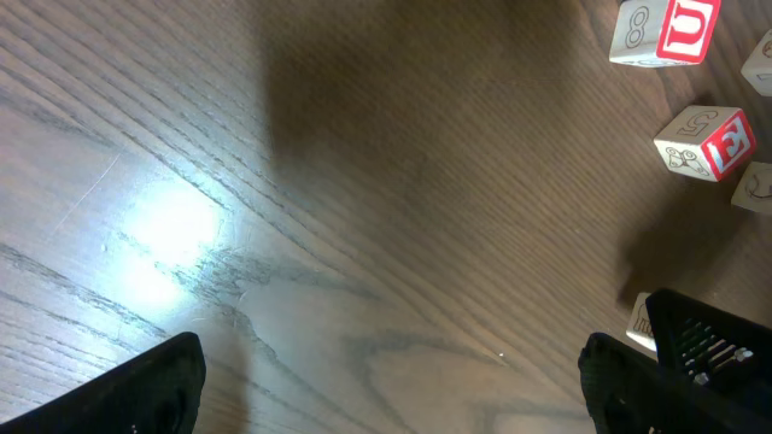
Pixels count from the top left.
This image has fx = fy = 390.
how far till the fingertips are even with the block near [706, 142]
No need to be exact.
0.14m.
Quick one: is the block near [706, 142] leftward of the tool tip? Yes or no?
No.
